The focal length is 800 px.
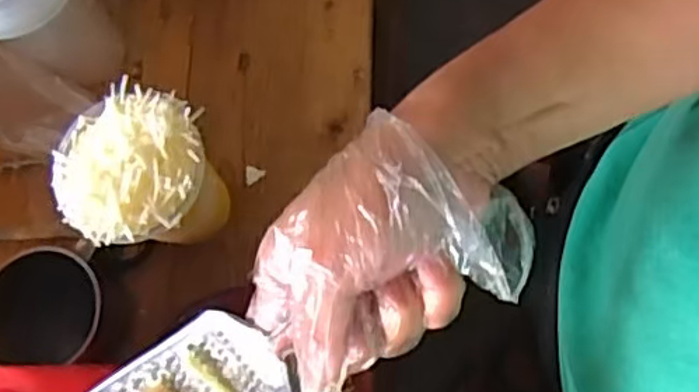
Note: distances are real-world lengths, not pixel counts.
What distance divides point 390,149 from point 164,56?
0.400m

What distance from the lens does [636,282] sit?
373 mm

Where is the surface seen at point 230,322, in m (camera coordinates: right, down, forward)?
(-0.052, 0.055, 0.366)

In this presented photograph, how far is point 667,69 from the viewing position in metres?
0.342

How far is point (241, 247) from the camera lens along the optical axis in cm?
63.6

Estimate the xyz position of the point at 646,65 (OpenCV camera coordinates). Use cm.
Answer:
(12.9, -5.7, 33.7)

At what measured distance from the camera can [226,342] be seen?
37.0 centimetres

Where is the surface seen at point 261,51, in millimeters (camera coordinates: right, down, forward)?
(-73, -122, 664)

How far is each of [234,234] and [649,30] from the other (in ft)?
1.265

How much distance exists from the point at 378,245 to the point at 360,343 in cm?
5.0

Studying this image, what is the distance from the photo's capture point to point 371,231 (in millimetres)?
305

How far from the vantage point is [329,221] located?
0.312 m

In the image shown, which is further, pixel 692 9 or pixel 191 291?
pixel 191 291

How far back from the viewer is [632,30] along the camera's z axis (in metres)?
0.331

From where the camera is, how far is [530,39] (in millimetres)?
337

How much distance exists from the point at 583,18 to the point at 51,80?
411mm

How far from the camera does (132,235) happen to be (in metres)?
0.477

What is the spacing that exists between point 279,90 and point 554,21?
1.137ft

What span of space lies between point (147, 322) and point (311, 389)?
0.309 metres

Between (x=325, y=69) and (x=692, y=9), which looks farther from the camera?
(x=325, y=69)
